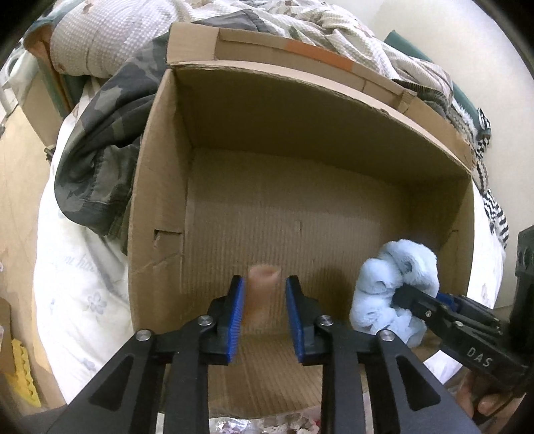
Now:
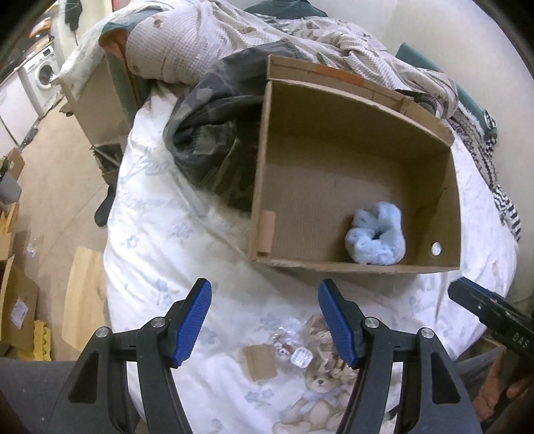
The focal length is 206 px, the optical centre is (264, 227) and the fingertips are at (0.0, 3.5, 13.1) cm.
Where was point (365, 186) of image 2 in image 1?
[348, 225]
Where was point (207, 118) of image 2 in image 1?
[112, 134]
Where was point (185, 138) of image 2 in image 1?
[87, 169]
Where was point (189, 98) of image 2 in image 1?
[87, 109]
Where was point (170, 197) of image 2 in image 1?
[81, 252]
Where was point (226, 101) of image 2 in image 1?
[142, 103]
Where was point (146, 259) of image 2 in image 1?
[69, 334]
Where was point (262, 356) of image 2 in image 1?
out of view
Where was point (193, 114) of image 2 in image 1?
[91, 133]
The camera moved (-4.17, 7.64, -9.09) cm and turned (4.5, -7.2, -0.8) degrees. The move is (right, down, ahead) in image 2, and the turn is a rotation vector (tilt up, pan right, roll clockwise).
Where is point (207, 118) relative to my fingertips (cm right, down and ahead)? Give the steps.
Same point in image 1: (112, 134)
Lens distortion: too large to triangulate
Estimated depth ≈ 25.0 cm
Right of the camera ≈ -8.0 cm
Down from the camera ≈ -15.2 cm
Offset = (right, down, depth) − fingertips = (-8.0, -15.2, 25.0) − (0.0, 3.5, 13.1) = (-8.0, -18.7, 11.9) cm
Is that point where the fingertips would close? no
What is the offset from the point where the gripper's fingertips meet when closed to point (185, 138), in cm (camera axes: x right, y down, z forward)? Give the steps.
Same point in image 1: (87, 169)
Lens distortion: too large to triangulate
Estimated depth ≈ 24.7 cm
Right of the camera ≈ -10.8 cm
Down from the camera ≈ -12.1 cm
Offset = (right, down, depth) − fingertips = (-10.8, -12.1, 24.7) − (0.0, 3.5, 13.1) = (-10.8, -15.6, 11.6) cm
Is that point where the fingertips would close? no
